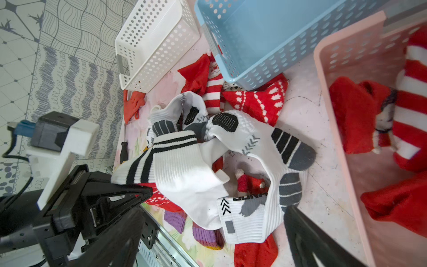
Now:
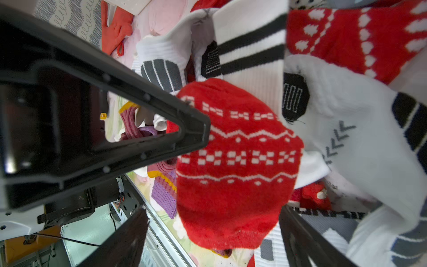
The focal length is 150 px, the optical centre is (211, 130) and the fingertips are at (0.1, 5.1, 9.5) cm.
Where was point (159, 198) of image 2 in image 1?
[169, 219]
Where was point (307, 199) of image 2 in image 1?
[253, 189]
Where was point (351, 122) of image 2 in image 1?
[258, 136]
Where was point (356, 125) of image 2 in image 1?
[260, 138]
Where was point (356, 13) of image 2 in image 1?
[252, 93]
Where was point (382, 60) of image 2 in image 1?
[268, 111]
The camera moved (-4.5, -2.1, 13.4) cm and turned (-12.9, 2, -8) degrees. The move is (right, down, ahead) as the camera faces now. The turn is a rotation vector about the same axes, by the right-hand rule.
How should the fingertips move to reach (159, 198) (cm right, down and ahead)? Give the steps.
Match in image 1: (169, 219)
Lens distortion: small, but non-square pixels can throw off triangulation
Depth by eye ~ 31.5 cm
Right of the camera ~ -11.0 cm
Down from the camera ~ 13.3 cm
Offset = (right, down, depth) - fingertips = (-11.0, 13.3, 31.5) - (0.1, 5.1, 9.5) = (-11.1, 8.2, 22.0) cm
Between the fingers? no
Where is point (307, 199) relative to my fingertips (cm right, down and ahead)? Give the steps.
Match in image 1: (253, 189)
Lens distortion: small
Corrected for the turn = (253, 189) rotated by (12.9, -2, 8) degrees = (239, 157)
Disparity in x = 239 - 307 = -68 px
Pixels from centre = 239 - 211 = 28 px
Depth = (focal length * move right - pixels from centre * move ahead) / disparity = (150 * (-4.5) - 28 * 13.4) / (-68) = (-675 - 375.2) / (-68) = -1050.2 / (-68) = 15.4 cm
Right of the camera ~ 9.9 cm
Down from the camera ~ 6.6 cm
Offset = (right, down, depth) - fingertips = (9.9, 6.6, 15.4) - (0.1, 5.1, 9.5) = (9.8, 1.5, 5.9) cm
Between the fingers? no
